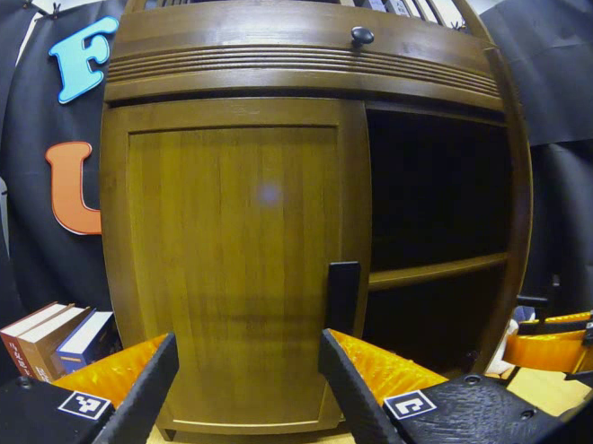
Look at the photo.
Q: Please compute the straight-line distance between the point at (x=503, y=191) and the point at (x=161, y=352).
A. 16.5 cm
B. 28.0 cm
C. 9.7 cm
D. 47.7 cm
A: D. 47.7 cm
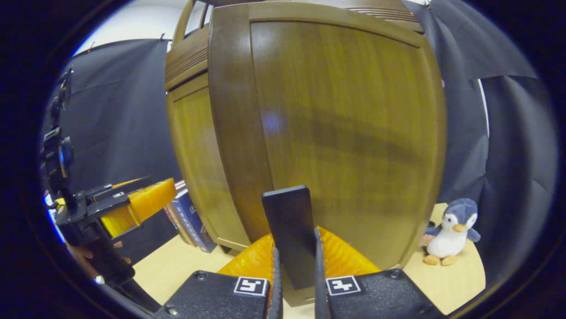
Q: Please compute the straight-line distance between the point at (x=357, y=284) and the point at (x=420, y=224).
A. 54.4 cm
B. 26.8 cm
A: B. 26.8 cm
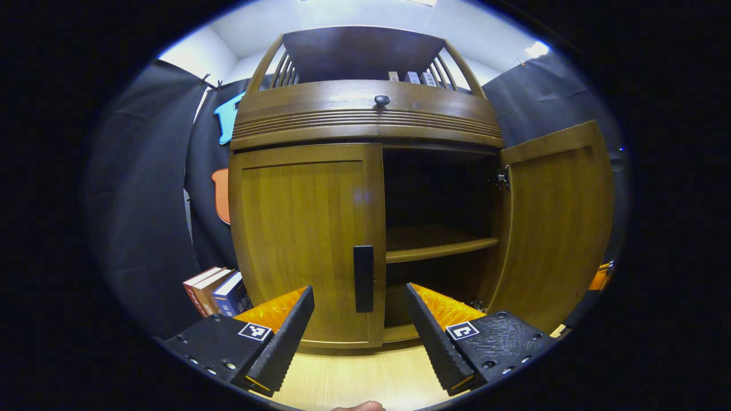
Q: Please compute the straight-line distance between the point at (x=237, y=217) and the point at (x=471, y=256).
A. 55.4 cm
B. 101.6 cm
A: A. 55.4 cm
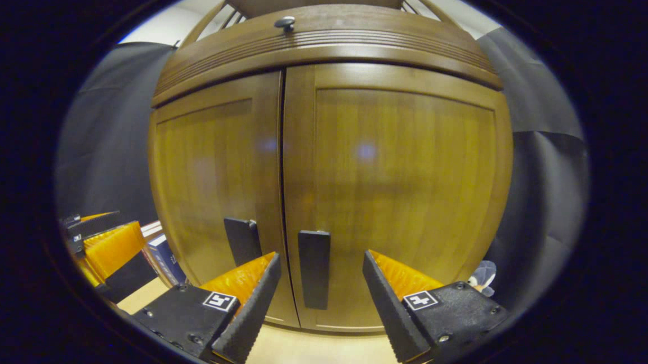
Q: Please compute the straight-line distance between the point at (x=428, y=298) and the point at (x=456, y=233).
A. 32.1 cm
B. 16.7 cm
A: B. 16.7 cm
